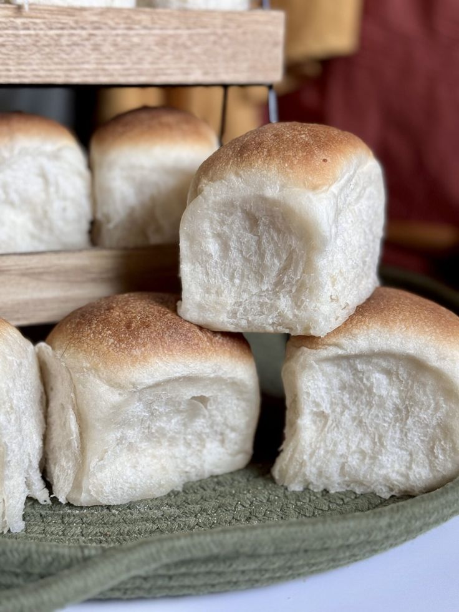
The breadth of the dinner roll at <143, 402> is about seven centimetres.
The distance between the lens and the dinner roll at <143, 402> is thirty-six centimetres.
